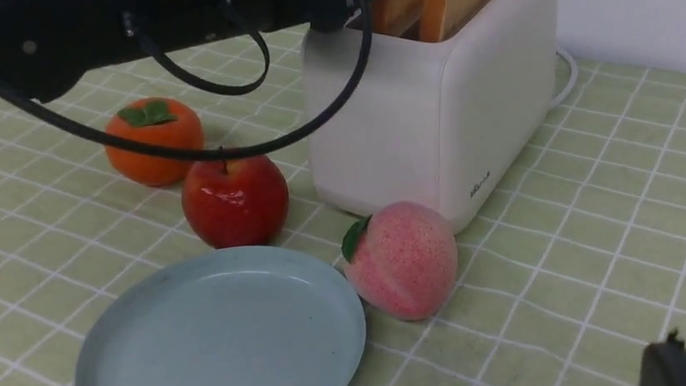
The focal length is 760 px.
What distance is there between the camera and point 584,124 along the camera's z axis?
0.699 metres

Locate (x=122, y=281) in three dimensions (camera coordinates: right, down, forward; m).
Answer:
(-0.169, 0.068, 0.598)

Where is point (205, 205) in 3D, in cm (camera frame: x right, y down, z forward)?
(-9.9, 0.9, 56.1)

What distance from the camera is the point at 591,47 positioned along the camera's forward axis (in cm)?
80.1

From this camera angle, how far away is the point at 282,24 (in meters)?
0.476

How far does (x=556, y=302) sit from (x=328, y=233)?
0.190 metres

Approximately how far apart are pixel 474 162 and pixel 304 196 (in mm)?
177

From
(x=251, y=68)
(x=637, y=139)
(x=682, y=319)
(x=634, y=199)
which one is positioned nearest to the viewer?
(x=682, y=319)

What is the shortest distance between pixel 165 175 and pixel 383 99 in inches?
9.90

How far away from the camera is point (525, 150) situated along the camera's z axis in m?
0.674

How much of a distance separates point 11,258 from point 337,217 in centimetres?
26.7

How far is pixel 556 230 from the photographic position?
58.3 centimetres

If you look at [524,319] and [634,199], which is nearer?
[524,319]

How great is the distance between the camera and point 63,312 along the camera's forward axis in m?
0.578

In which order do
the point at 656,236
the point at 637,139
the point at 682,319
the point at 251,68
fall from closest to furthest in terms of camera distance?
the point at 682,319, the point at 656,236, the point at 637,139, the point at 251,68

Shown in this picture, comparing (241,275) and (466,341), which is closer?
(466,341)

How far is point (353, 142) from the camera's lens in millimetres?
542

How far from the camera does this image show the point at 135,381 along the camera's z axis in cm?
50.3

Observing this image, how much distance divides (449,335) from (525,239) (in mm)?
115

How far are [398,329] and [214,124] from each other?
348 mm

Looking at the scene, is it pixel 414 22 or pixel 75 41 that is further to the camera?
pixel 414 22

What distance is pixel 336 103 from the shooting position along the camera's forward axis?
488 mm

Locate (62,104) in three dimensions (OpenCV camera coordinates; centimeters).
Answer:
(-30.3, -9.6, 85.5)
